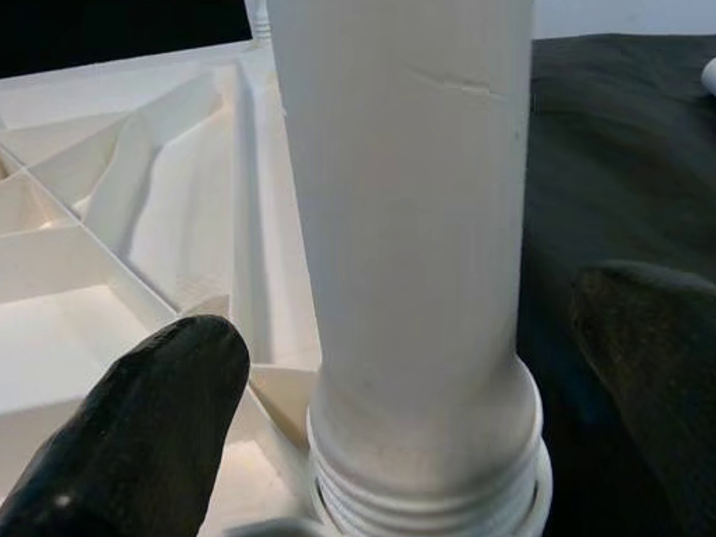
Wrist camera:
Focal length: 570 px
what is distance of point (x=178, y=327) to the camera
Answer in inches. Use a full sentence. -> The range from the camera to point (x=178, y=327) is 3.6 inches.
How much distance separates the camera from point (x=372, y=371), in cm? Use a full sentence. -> Along the camera's viewing axis, point (x=372, y=371) is 9.0 centimeters out.
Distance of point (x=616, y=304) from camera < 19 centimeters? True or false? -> true
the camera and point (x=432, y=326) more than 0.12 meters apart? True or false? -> false
